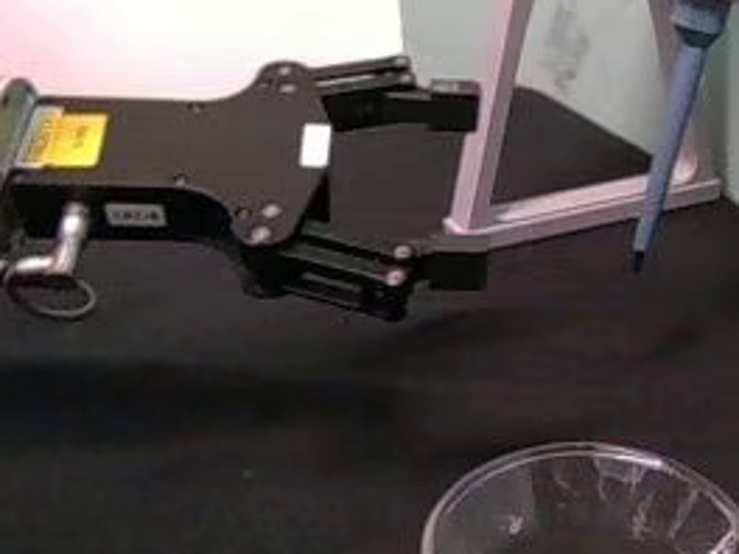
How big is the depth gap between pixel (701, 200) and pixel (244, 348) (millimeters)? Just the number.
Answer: 115
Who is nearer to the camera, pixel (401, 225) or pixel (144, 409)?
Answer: pixel (144, 409)
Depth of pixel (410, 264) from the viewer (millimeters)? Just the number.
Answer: 334
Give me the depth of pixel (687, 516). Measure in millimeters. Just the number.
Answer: 155
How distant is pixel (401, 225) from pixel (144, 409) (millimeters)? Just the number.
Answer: 204
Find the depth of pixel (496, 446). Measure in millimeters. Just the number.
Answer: 420
